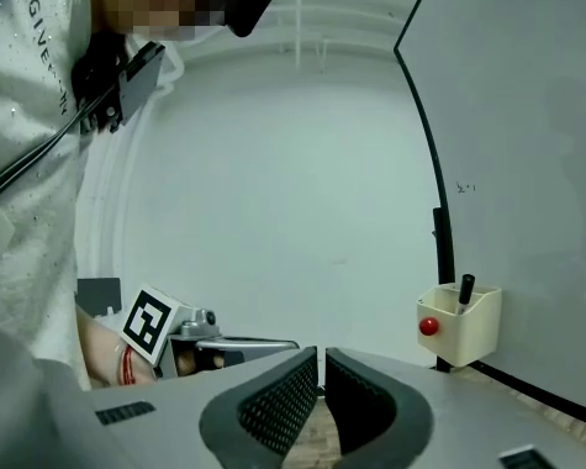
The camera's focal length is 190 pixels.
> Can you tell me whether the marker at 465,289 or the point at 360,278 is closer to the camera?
The marker at 465,289.
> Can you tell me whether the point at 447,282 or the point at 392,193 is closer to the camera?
The point at 447,282.
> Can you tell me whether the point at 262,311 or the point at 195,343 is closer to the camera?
The point at 195,343.
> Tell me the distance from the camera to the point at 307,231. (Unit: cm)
About 145 centimetres from the camera.
